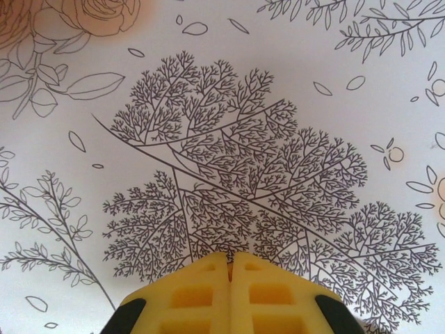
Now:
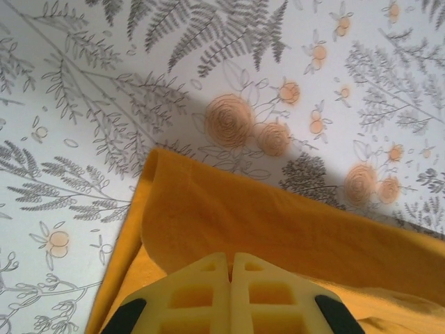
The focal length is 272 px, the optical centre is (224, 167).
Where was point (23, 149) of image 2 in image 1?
out of view
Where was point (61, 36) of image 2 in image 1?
out of view
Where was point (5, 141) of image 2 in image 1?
out of view
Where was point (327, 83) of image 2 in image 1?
out of view
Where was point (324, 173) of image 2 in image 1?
out of view
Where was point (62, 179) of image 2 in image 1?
out of view
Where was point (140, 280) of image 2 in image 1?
out of view
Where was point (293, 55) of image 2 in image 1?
out of view
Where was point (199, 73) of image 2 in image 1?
out of view
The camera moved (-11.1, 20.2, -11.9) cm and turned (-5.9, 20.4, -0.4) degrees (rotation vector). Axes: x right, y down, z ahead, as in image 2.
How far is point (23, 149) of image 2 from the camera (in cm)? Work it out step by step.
Match in image 1: out of view, so can't triangulate
Depth: about 15.8 cm
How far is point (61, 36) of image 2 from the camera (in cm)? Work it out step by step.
Match in image 1: out of view, so can't triangulate
Depth: about 15.8 cm
